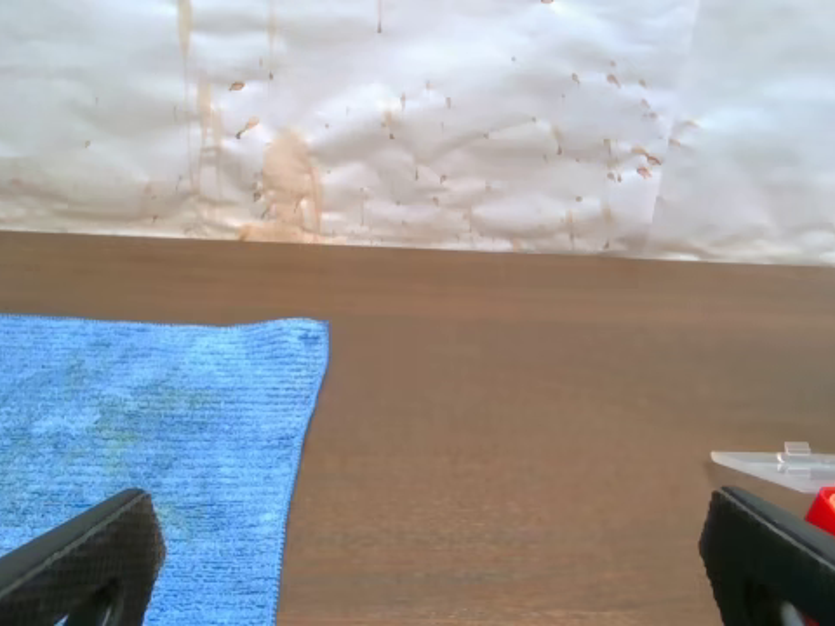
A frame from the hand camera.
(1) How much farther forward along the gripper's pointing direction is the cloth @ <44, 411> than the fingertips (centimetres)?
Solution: 20.5cm.
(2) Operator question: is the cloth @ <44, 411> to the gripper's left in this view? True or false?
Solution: true
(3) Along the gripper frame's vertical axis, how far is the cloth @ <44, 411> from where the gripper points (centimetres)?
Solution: Down by 14.0cm.
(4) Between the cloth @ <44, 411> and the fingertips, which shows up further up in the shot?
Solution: The cloth @ <44, 411>.
